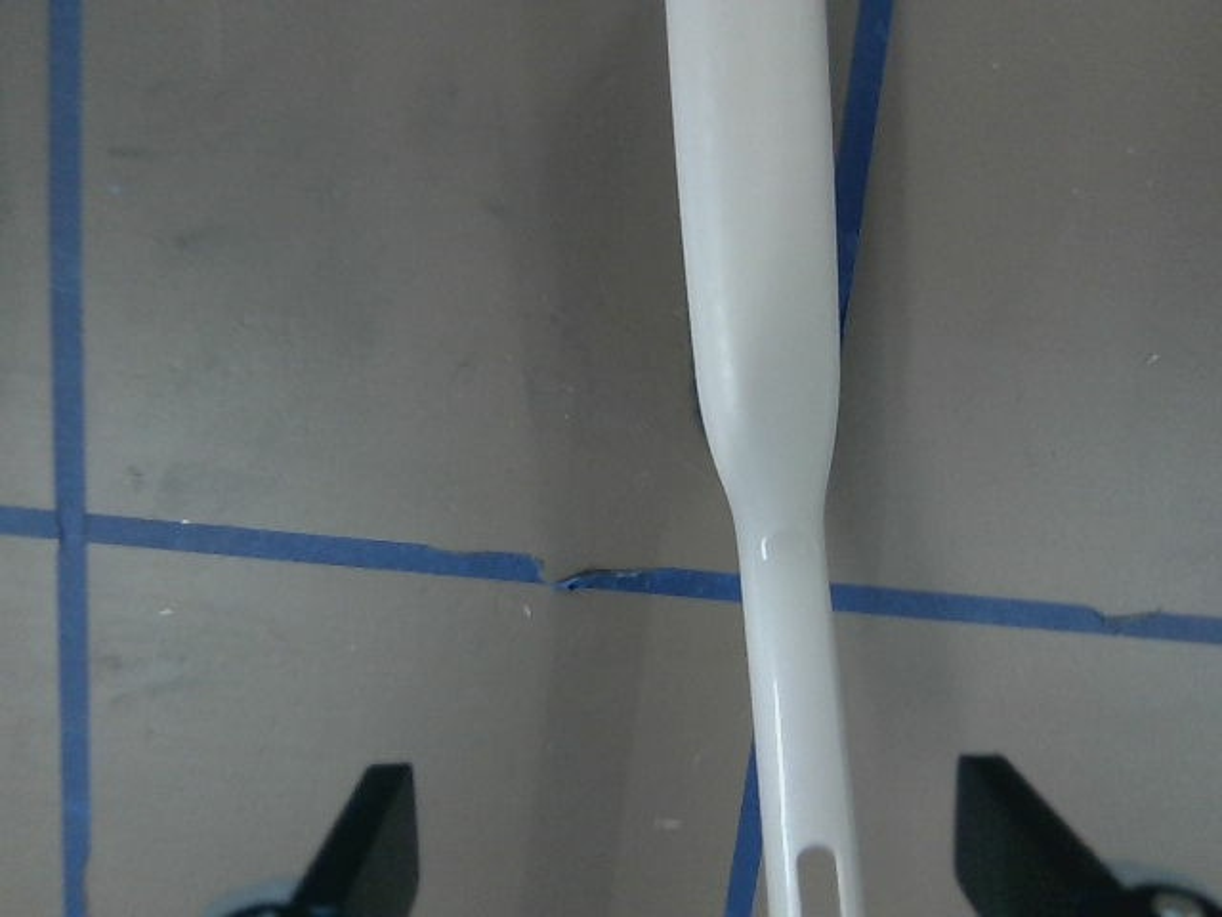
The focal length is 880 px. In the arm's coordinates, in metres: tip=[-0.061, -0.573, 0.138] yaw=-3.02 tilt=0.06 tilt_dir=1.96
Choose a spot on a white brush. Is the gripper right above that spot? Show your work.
White brush: at (749, 58)
Where the gripper would land: (645, 570)
Error right in the image ≈ 0.024 m
Error up in the image ≈ 0.145 m
Image right, in the arm's axes = (cos(yaw), sin(yaw)) = (cos(-3.02), sin(-3.02)) = (-0.993, -0.121)
Image up, in the arm's axes = (-sin(yaw), cos(yaw)) = (0.121, -0.993)
Move = error right × image right + error up × image up = 0.024 × (-0.993, -0.121) + 0.145 × (0.121, -0.993) = (-0.006, -0.147) m
Goal = tip + move = (-0.061, -0.573) + (-0.006, -0.147) = (-0.067, -0.720) m
Length of the move = √((-0.006)² + (-0.147)²) = 0.147 m
Lined up (within 0.02 m)? 0.147 ≥ 0.02, so no
